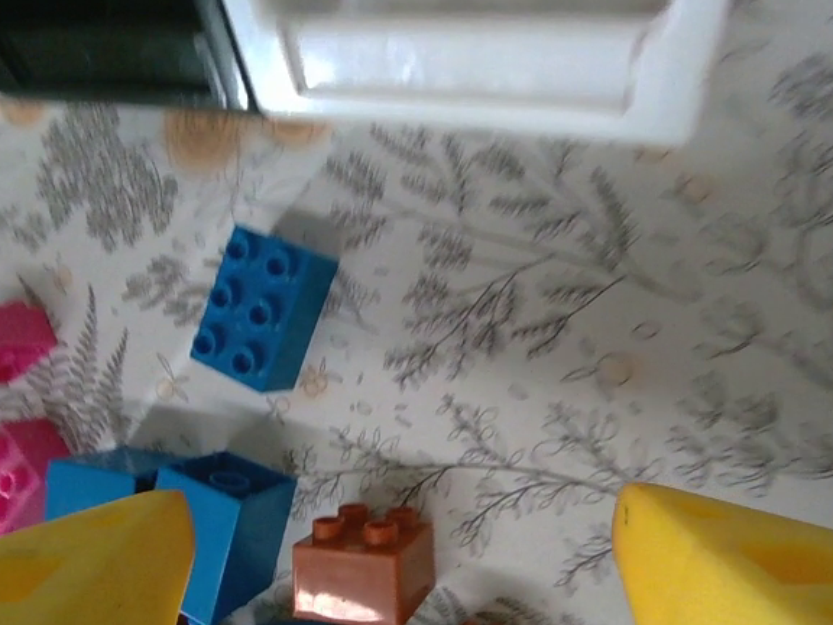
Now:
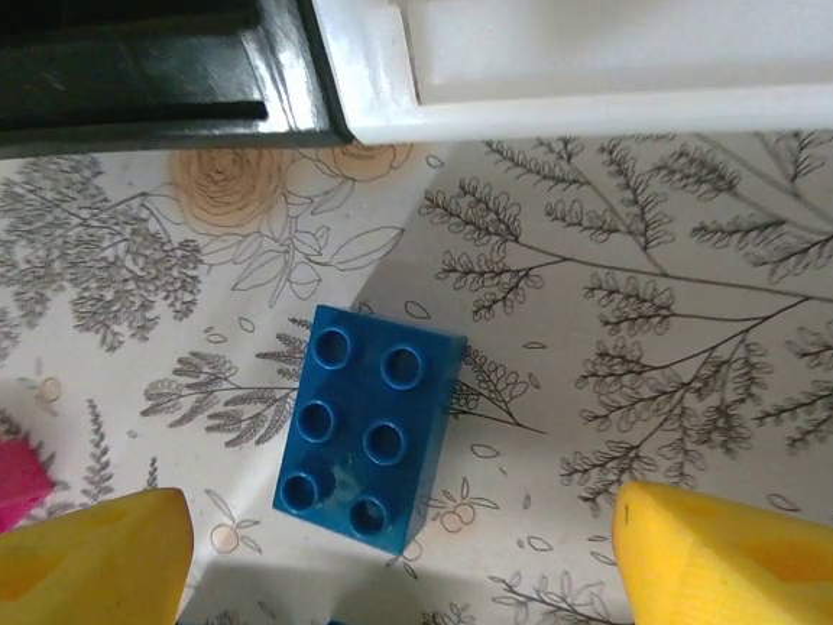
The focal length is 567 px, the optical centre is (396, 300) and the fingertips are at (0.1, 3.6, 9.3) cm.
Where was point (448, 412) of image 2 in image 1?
[320, 311]
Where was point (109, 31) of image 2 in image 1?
[121, 26]
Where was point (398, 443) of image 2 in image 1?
[266, 316]
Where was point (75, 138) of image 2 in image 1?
[96, 95]
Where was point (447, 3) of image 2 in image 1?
[313, 37]
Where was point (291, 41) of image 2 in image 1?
[222, 48]
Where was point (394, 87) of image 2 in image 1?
[283, 85]
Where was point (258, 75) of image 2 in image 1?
[206, 67]
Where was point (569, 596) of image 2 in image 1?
[377, 444]
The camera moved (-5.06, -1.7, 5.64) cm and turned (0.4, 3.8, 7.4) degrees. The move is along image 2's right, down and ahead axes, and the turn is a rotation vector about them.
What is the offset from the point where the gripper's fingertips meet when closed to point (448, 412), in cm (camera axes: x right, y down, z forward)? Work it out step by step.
Match in image 1: (320, 311)
Lens distortion: small
Corrected for the turn = (320, 311) rotated by (-0.4, -3.8, -7.4) degrees = (284, 327)
Shift in x = 284 - 448 = -164 px
Pixels from centre = 284 - 396 = -112 px
Depth = (focal length * move right - pixels from centre * move ahead) / shift = (567 * (-5.06) - (-112) * 5.64) / (-164) = (-2869.02 - (-631.68)) / (-164) = -2237.34 / (-164) = 13.6 cm
Right of the camera = (x - centre x) * depth / focal length = (448 - 396) * 13.6 / 567 = 1.2 cm
Down from the camera = (y - centre y) * depth / focal length = (412 - 300) * 13.6 / 567 = 2.7 cm
Offset = (right, down, depth) - fingertips = (1.2, 2.7, 13.6) - (0.1, 3.6, 9.3) = (1.1, -0.9, 4.3) cm
If I closed now, would that point be between the fingertips? no
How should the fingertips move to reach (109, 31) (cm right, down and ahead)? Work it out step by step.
Match in image 1: (121, 26)
Lens distortion: small
Corrected for the turn = (121, 26) rotated by (-0.4, -3.8, -7.4) degrees = (40, 62)
Shift in x = 40 - 109 = -69 px
Pixels from centre = 40 - 396 = -356 px
Depth = (focal length * move right - pixels from centre * move ahead) / shift = (567 * (-5.06) - (-356) * 5.64) / (-69) = (-2869.02 - (-2007.84)) / (-69) = -861.18 / (-69) = 12.5 cm
Right of the camera = (x - centre x) * depth / focal length = (109 - 396) * 12.5 / 567 = -6.3 cm
Down from the camera = (y - centre y) * depth / focal length = (31 - 300) * 12.5 / 567 = -5.9 cm
Offset = (right, down, depth) - fingertips = (-6.3, -5.9, 12.5) - (0.1, 3.6, 9.3) = (-6.4, -9.5, 3.2) cm
If I closed now, would that point be between the fingertips? no
